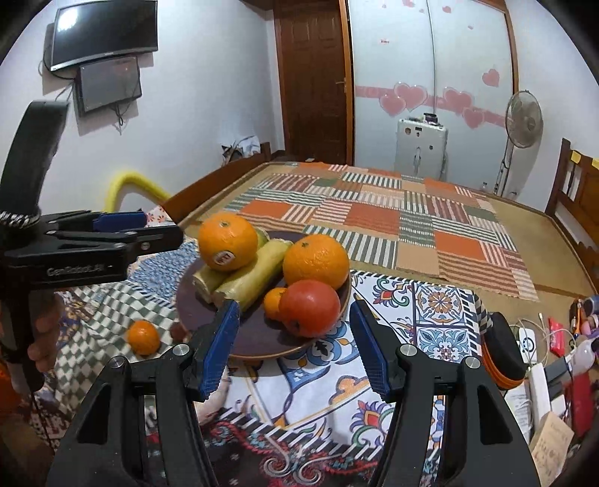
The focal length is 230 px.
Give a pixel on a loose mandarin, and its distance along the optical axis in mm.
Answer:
(143, 337), 185 mm

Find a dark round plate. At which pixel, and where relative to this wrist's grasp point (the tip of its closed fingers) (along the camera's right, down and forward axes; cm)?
(258, 339), offset (-3.2, 4.7, 7.2)

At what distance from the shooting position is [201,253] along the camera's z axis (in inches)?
8.59

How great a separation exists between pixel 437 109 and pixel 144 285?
2.126m

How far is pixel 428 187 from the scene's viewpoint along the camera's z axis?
959 millimetres

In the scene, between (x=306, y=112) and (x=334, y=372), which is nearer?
(x=334, y=372)

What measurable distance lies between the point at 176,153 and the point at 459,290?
169.5 centimetres

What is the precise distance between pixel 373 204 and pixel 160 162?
1315 millimetres

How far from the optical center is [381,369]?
6.8 cm

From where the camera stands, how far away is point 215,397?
14.6cm

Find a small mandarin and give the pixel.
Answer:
(274, 302)

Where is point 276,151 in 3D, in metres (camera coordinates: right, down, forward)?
(-0.201, -1.243, 2.783)

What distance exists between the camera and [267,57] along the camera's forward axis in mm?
2019

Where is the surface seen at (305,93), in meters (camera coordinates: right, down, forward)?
(0.147, -1.787, 2.235)

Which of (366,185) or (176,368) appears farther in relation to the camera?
(366,185)

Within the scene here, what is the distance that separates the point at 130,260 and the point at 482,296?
666 mm

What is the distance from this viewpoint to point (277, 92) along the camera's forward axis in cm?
232.5

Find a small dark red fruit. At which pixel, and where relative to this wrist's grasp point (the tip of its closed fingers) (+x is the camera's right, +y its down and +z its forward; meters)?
(178, 331), offset (-0.119, 0.048, 0.078)

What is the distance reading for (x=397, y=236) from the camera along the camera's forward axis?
0.656 m

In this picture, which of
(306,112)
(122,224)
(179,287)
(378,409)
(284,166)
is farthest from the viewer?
(306,112)

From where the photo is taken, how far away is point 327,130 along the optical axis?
2410mm
